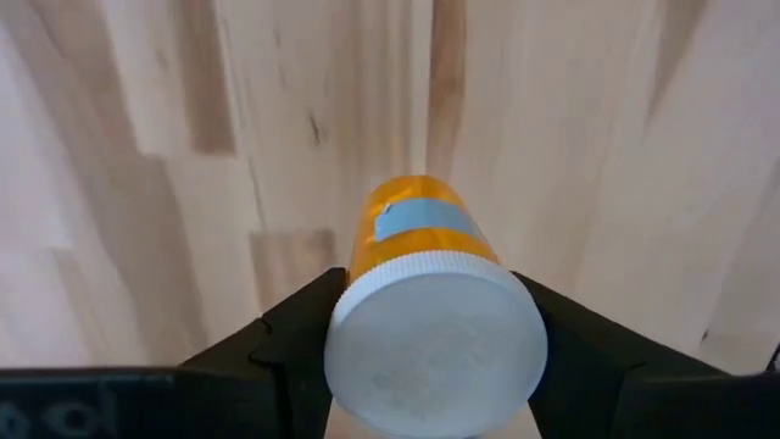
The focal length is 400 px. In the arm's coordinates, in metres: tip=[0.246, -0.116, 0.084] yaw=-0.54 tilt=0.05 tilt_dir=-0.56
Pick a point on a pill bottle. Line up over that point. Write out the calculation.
Pill bottle: pixel (421, 220)
Where the gripper would land: (428, 291)
Gap right in the image ~ -0.004 m
Gap up in the image ~ 0.023 m
Image right, in the arm's axes = (cos(yaw), sin(yaw)) = (cos(-0.54), sin(-0.54)) = (0.858, -0.514)
Image up, in the arm's axes = (-sin(yaw), cos(yaw)) = (0.514, 0.858)
Move = gap right * image right + gap up * image up = -0.004 * (0.858, -0.514) + 0.023 * (0.514, 0.858) = (0.008, 0.022) m
New position = tip + move = (0.246, -0.116) + (0.008, 0.022) = (0.254, -0.094) m
Length of the move = sqrt(0.008**2 + 0.022**2) = 0.023 m
Lined up before moving (within 0.02 m)? 0.023 >= 0.02, so no
